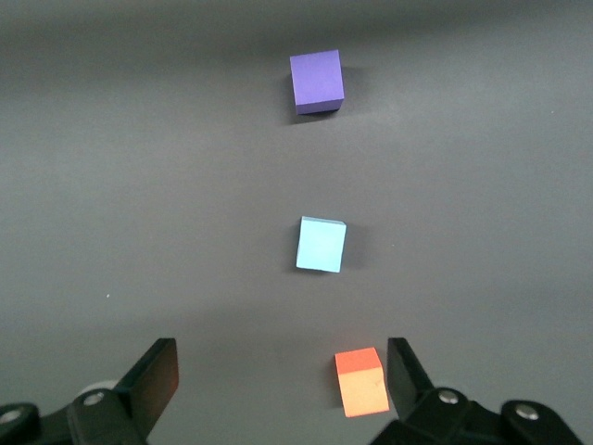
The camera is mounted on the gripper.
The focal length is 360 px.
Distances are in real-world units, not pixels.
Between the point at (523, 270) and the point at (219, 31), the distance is 55.4 cm.
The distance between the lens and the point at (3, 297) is 54.4 cm.
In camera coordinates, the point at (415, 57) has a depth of 49.6 cm.
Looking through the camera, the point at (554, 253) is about 51.7 cm away.
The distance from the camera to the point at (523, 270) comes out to 52.1 cm.
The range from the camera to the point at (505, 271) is 52.2 cm.
